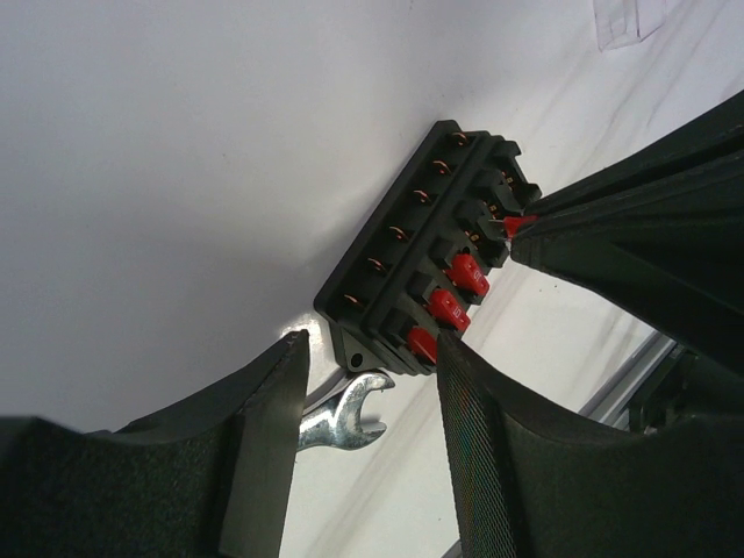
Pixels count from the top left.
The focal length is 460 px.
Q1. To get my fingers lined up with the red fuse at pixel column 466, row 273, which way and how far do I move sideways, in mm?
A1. Seen from the wrist camera, the red fuse at pixel column 466, row 273 is offset from the fingertips by 39 millimeters right.

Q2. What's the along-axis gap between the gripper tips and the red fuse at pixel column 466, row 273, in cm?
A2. The axial distance from the jaws to the red fuse at pixel column 466, row 273 is 2.2 centimeters.

